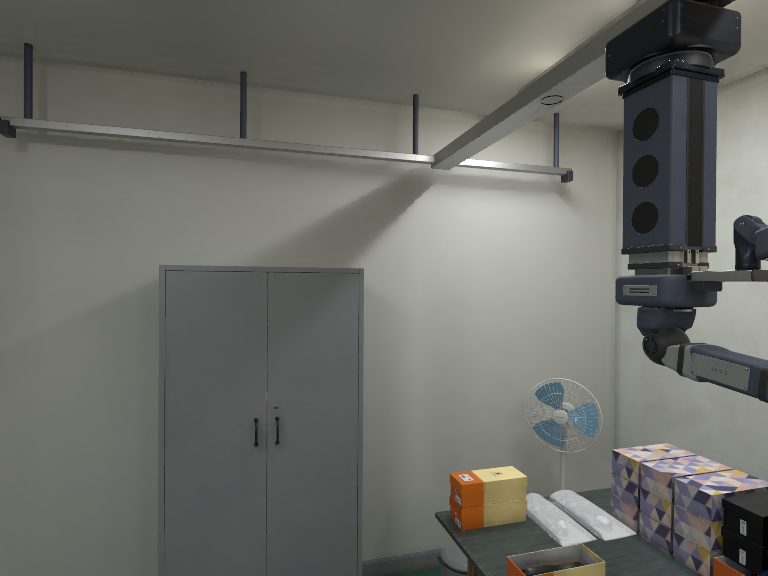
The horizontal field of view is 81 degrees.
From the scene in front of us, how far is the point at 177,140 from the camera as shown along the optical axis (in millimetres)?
2207

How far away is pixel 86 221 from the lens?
2.25m

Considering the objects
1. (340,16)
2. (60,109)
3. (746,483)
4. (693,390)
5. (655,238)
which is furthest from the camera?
(693,390)

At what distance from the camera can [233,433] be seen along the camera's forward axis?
201.4 cm

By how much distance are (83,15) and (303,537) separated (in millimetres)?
2430

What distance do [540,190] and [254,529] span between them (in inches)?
100.01

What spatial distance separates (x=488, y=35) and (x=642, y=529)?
6.868 feet

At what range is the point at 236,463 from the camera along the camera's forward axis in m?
2.02

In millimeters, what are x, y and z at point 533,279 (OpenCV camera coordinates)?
(978, -56, 2953)

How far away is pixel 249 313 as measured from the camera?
203.0cm

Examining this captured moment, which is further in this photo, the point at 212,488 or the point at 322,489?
the point at 322,489

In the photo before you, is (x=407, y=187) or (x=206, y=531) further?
(x=407, y=187)

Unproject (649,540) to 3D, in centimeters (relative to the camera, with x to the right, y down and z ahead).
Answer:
(99.4, 94.6, 169.1)

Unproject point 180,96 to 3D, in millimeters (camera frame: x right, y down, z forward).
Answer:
(-1065, -1002, 2363)

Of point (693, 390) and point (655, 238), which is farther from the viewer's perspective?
point (693, 390)

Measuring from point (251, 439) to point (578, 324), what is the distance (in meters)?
2.21

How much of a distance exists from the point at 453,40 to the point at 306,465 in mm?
2035

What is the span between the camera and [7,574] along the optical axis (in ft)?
7.11

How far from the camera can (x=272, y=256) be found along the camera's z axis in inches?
98.28

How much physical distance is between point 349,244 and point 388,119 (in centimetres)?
78.2

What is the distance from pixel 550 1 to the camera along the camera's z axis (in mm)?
1714

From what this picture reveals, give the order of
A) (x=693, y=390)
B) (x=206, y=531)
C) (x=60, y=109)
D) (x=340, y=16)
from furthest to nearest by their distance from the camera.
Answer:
(x=693, y=390)
(x=60, y=109)
(x=206, y=531)
(x=340, y=16)

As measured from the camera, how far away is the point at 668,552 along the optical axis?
5.292ft
